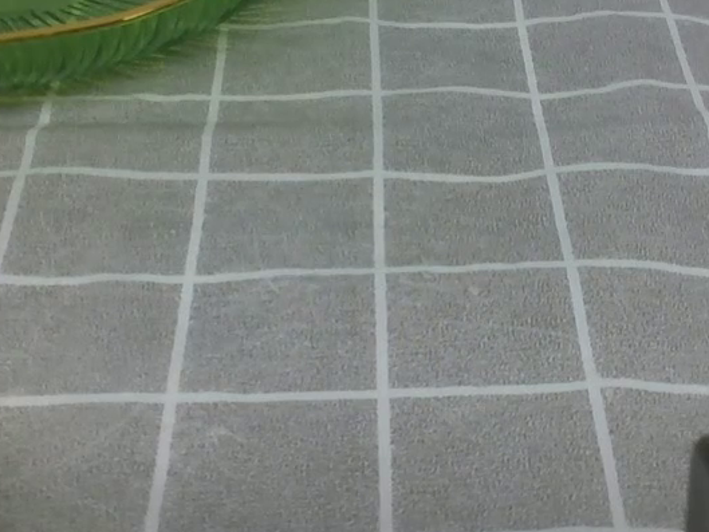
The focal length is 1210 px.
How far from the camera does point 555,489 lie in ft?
0.89

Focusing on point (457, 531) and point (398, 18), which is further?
point (398, 18)

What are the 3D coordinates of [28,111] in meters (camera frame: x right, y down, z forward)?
(-0.098, -0.047, 0.370)

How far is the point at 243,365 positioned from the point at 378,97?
0.12 m

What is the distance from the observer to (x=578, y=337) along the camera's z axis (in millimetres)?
303

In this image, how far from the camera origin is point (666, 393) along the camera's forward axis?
28.9cm

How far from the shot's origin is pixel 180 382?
0.965 ft

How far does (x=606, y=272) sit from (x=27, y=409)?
0.490 ft

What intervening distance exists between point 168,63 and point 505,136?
0.366ft

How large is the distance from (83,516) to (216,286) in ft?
0.24

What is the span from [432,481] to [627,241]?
0.314ft

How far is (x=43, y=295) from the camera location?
31.5 cm

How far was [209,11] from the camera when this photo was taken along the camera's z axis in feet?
1.22

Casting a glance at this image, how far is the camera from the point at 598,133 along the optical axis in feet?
1.19

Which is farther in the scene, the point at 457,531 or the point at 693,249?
the point at 693,249

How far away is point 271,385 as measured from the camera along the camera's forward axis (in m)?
0.29

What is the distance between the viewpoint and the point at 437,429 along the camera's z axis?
0.28m

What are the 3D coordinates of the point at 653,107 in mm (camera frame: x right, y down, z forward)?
(92, -49, 371)

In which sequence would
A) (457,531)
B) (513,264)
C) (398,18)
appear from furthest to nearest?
(398,18)
(513,264)
(457,531)

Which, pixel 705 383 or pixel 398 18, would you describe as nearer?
pixel 705 383

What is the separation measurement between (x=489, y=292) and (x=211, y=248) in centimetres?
7.6

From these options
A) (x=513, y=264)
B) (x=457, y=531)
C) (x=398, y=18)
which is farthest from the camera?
(x=398, y=18)

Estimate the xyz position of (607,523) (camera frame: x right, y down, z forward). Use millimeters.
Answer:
(55, 56, 264)
